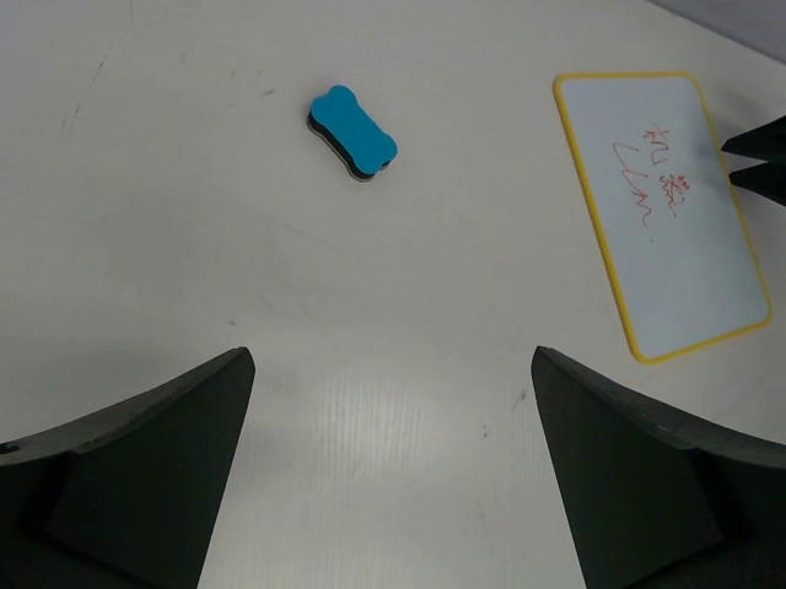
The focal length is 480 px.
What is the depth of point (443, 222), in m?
0.402
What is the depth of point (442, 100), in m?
0.425
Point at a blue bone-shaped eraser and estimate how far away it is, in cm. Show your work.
Pixel: (339, 122)
Edge pixels: (319, 97), (383, 168)
Size in pixels = √((383 − 319)² + (168 − 97)²) = 96 px
Physical size ≈ 7.3 cm
Depth = focal length × physical size / size in pixels = 480 × 7.3 / 96 = 36.5 cm
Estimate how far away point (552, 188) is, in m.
0.448
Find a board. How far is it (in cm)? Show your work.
Pixel: (685, 279)
Edge pixels: (625, 73), (705, 344)
Size in pixels = √((705 − 625)² + (344 − 73)²) = 283 px
Physical size ≈ 29.7 cm
Depth = focal length × physical size / size in pixels = 480 × 29.7 / 283 = 50.4 cm
